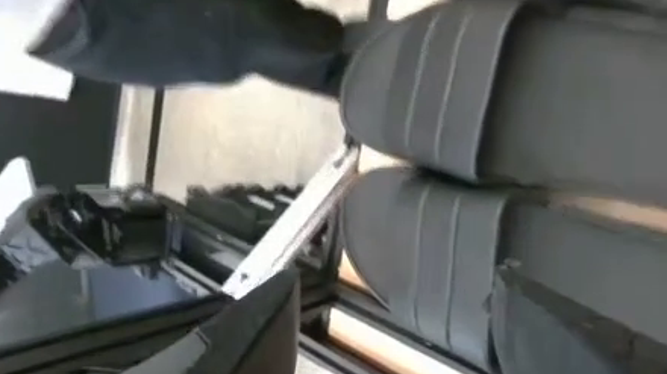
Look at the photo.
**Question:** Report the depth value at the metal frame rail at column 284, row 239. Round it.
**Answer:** 36 centimetres.

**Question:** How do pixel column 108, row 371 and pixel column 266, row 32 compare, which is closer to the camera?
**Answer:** Pixel column 108, row 371.

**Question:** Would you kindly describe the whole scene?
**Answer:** Two grey items that look like slippers with wide bands lie side by side on the right, over a light wood-coloured surface. A silver metal bar slants beside them, next to a dark frame and a jumble of black items on the left. A dark, fabric-like shape stretches across the top left, in front of a pale background.

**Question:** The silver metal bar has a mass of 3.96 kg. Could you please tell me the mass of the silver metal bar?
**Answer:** The silver metal bar has a mass of 3.96 kg.

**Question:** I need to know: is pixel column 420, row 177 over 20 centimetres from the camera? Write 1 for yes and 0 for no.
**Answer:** 1

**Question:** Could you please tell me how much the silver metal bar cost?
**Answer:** I'm sorry, but the price of the metal bar can't be told from the photo.

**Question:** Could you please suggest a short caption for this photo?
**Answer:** Grey slippers beside a metal bar

